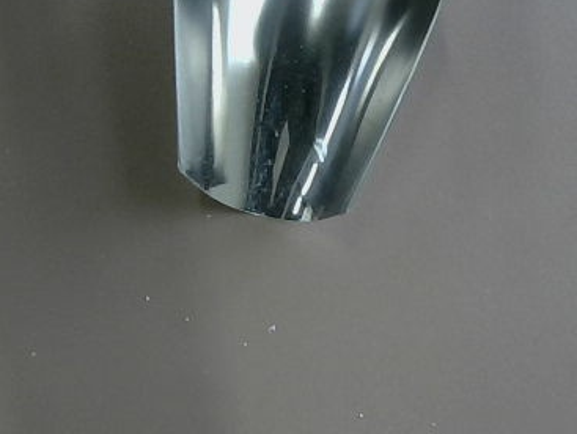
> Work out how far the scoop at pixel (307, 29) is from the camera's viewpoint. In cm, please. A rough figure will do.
approx. 27 centimetres
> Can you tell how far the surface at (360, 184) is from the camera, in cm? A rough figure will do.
approx. 29 centimetres
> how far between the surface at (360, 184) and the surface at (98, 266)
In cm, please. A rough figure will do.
approx. 11 centimetres
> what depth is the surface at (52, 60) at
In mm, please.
approx. 303 millimetres
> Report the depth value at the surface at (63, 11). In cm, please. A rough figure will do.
approx. 30 centimetres
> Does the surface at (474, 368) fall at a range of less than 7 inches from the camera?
no
